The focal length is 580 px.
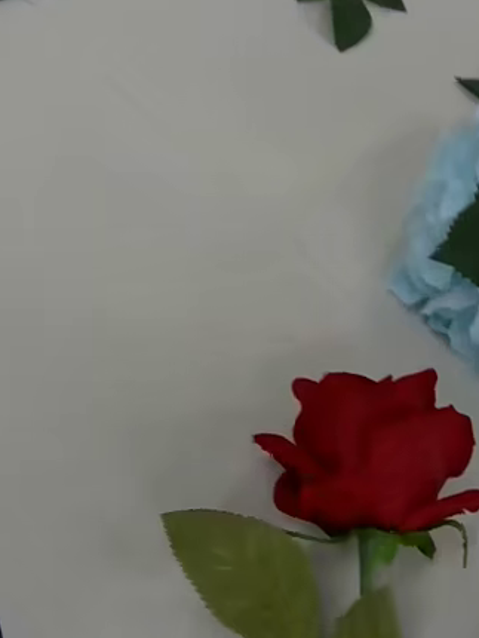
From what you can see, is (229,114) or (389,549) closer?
(389,549)

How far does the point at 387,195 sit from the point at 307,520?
219 millimetres

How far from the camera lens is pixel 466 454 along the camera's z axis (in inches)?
8.56

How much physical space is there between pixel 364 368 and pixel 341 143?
0.539 ft

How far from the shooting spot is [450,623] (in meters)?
0.237

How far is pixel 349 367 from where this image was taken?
11.59 inches

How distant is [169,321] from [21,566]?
0.126 meters

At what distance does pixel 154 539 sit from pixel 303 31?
0.374m

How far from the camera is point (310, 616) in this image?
208 mm

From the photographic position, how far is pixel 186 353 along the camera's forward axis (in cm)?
28.3

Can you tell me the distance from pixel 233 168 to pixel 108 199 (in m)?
0.077

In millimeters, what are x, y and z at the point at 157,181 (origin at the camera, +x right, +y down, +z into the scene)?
(-46, -78, 336)

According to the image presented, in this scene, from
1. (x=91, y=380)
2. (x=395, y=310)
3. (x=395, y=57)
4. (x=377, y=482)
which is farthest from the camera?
(x=395, y=57)

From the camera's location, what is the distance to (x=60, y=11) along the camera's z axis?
1.303ft

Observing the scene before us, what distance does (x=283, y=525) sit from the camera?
0.247 meters

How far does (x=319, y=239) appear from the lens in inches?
13.20

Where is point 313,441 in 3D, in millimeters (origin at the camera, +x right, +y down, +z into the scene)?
(28, 47, 219)

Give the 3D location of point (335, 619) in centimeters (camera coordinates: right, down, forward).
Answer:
(3.9, 12.3, 23.0)

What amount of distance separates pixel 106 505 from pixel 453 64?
415mm

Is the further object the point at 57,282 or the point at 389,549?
the point at 57,282

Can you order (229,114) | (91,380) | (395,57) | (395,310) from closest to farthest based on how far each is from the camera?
1. (91,380)
2. (395,310)
3. (229,114)
4. (395,57)

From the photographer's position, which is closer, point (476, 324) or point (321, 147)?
point (476, 324)

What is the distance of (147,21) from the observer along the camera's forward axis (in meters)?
0.409
